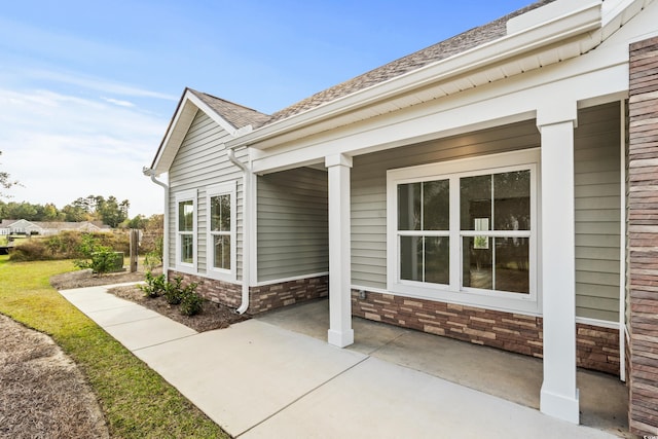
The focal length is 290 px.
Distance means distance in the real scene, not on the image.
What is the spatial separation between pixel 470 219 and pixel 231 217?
4548 mm

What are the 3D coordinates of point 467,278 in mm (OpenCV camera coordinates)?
(2043, 866, 4270)

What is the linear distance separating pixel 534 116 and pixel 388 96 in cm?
143

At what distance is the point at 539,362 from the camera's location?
3.51 metres

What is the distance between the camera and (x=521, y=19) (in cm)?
246

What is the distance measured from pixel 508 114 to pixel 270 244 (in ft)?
15.2

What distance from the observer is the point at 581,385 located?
2977 millimetres

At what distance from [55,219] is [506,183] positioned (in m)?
59.2

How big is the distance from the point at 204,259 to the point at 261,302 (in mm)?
2124

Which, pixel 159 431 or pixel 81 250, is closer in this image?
pixel 159 431

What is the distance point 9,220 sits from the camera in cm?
4638

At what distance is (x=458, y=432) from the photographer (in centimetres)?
232

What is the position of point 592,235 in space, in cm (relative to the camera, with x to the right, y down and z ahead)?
(295, 18, 323)

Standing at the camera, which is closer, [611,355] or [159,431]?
[159,431]

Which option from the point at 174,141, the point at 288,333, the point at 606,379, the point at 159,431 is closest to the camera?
the point at 159,431

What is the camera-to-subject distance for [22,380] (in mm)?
3223

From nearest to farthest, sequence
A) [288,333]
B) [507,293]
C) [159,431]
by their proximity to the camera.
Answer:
1. [159,431]
2. [507,293]
3. [288,333]

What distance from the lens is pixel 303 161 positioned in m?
4.62

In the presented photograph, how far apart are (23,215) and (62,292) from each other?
56247 mm

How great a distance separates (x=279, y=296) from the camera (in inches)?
240

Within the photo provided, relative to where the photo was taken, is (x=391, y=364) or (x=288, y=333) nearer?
(x=391, y=364)

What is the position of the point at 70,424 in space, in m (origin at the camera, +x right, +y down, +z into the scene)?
(-2.21, 1.75, 2.47)

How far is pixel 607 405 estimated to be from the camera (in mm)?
2617
